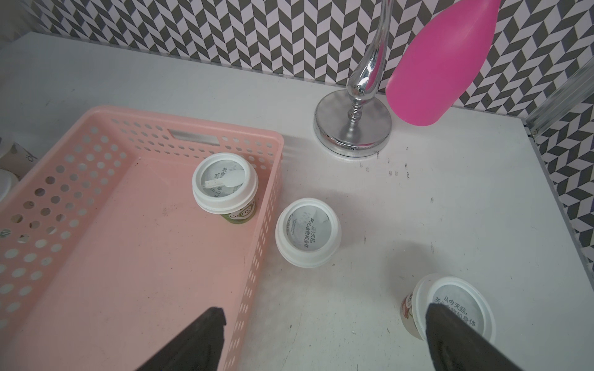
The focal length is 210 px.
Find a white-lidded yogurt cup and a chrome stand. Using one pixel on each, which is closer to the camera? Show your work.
White-lidded yogurt cup: pixel (232, 202), depth ~ 23.1 cm
Chrome stand: pixel (351, 119), depth ~ 38.6 cm
Comparison: 23.1 < 38.6
Answer: white-lidded yogurt cup
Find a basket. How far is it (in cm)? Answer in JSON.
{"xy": [118, 260], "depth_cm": 25.9}
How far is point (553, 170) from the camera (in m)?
0.456
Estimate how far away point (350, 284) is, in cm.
27.1
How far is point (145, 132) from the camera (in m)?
0.282
